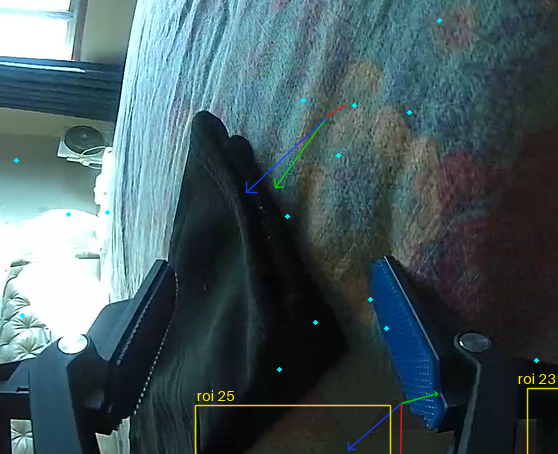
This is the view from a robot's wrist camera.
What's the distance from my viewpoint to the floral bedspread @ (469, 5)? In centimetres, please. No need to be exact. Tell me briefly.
8 centimeters.
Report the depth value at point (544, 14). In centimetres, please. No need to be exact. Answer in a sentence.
It's about 6 centimeters away.
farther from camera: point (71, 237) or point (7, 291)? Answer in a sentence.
I'd go with point (71, 237).
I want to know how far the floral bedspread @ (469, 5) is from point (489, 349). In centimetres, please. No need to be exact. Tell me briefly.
Best guess: 8 centimeters.
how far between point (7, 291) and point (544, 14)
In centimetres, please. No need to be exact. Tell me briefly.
Around 249 centimeters, point to point.
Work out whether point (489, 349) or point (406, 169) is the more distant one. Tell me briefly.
Probably point (406, 169).
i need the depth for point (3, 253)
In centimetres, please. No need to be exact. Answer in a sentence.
It's about 220 centimeters away.
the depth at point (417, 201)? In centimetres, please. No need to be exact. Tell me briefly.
10 centimeters from the camera.
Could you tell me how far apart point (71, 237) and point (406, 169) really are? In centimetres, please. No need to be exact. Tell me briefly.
~255 centimeters
